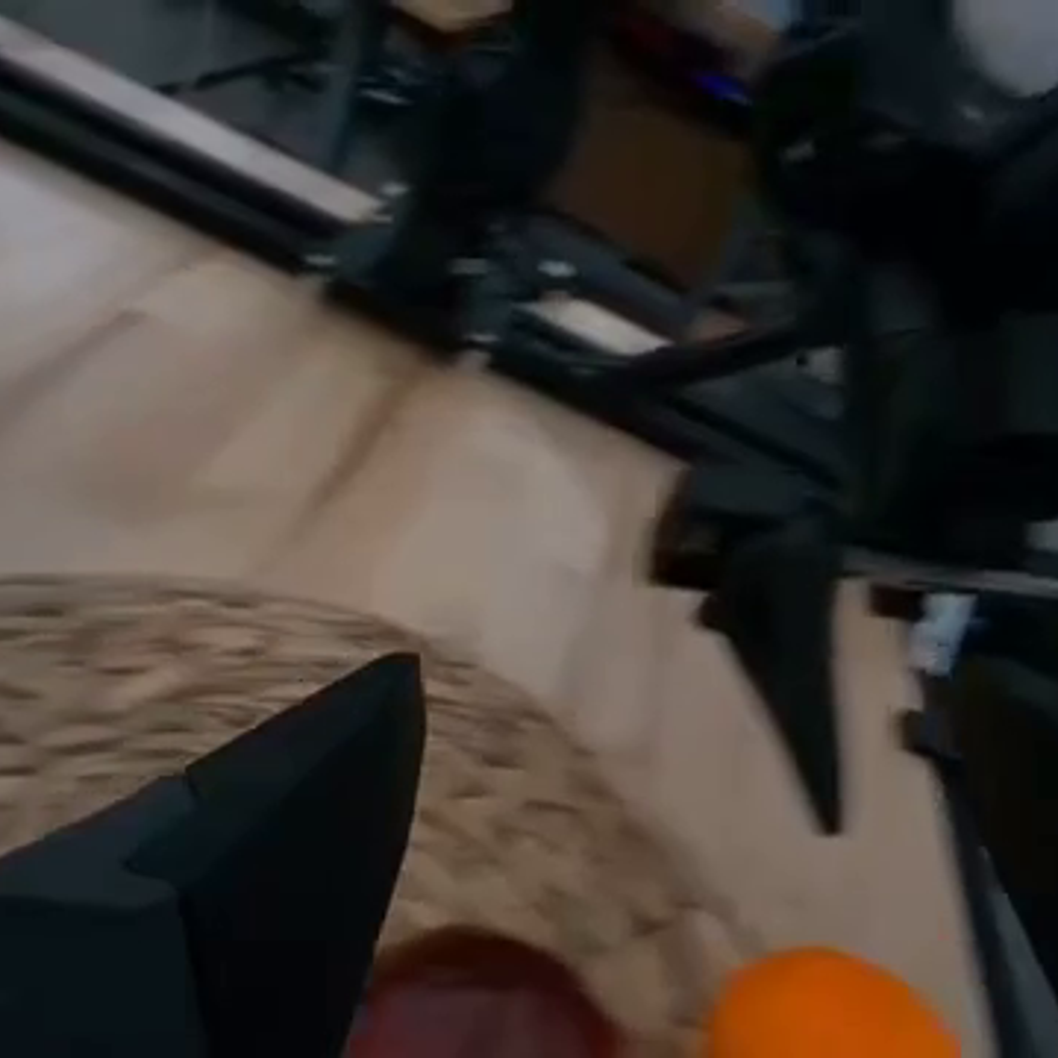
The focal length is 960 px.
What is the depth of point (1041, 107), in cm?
29.0
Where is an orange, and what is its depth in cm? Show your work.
Pixel: (815, 1003)
Edges: (718, 1003), (924, 1003)
Size in pixels = 924 − 718 = 206 px
Actual size ≈ 5.6 cm
Depth = focal length × actual size / size in pixels = 960 × 5.6 / 206 = 26.1 cm
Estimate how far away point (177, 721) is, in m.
0.307
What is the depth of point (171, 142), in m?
0.629
